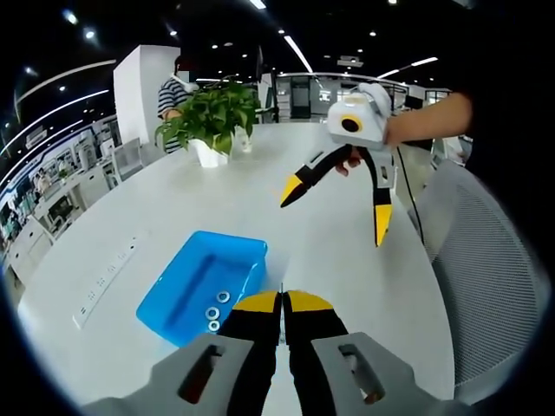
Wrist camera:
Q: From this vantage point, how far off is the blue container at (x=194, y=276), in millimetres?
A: 243 millimetres
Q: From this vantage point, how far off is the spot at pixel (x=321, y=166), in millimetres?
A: 247 millimetres
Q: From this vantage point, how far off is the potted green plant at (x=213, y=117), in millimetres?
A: 509 millimetres
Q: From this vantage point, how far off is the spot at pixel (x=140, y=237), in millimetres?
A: 328 millimetres
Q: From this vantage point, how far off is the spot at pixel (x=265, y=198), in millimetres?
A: 437 millimetres
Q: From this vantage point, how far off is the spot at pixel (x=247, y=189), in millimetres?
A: 488 millimetres
